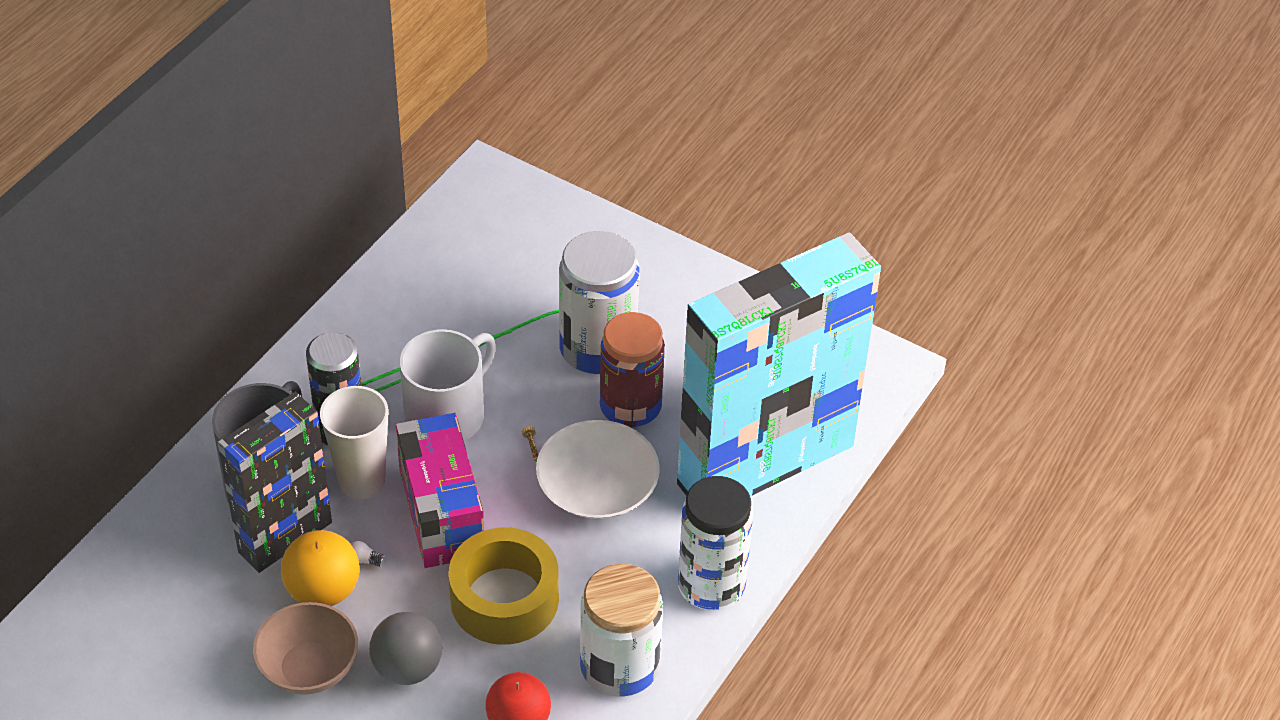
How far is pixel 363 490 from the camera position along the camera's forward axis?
2.368m

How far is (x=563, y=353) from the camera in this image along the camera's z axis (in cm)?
250.2

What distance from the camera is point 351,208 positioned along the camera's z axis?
280.9 cm

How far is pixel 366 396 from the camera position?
2.337 meters

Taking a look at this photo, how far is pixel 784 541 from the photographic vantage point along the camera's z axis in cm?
235.9

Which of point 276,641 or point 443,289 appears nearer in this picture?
point 276,641

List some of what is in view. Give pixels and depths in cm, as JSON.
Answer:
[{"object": "jar", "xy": [715, 543], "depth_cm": 220.7}, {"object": "bolt", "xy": [529, 435], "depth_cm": 243.0}]

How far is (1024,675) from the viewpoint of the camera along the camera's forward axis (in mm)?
3150

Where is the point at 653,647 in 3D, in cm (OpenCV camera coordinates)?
(1.3, 27.6, 218.7)

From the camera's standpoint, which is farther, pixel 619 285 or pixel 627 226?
pixel 627 226

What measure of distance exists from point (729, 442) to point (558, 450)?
8.17 inches

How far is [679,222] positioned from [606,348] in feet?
4.413

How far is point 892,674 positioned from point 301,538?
3.758 ft

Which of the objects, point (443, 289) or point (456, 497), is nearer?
point (456, 497)

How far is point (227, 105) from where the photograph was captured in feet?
8.089

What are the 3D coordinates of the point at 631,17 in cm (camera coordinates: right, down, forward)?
(-1.5, -60.6, 402.9)

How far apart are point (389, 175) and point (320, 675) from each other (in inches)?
32.55

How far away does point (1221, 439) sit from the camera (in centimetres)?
343.3
